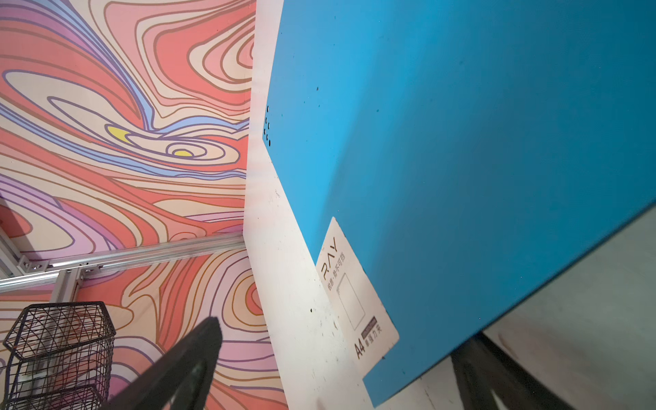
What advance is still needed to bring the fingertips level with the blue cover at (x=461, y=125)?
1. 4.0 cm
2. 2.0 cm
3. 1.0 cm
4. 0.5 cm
2. 2.0 cm
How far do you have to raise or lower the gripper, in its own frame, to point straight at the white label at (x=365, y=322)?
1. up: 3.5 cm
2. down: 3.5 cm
2. down: 3.5 cm
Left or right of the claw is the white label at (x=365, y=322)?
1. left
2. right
2. right
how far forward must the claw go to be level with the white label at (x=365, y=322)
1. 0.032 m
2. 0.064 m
1. 0.032 m
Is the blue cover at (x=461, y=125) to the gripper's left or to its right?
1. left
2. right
2. right
